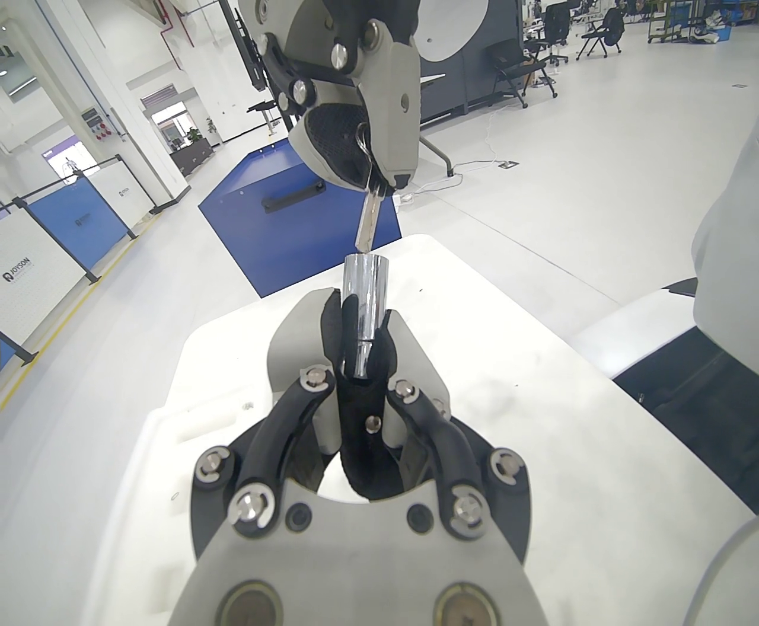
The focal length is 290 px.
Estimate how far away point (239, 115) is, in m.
5.725
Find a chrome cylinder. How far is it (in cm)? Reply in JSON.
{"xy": [364, 274], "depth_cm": 12.4}
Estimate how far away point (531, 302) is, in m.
1.217
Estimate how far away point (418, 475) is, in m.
0.079
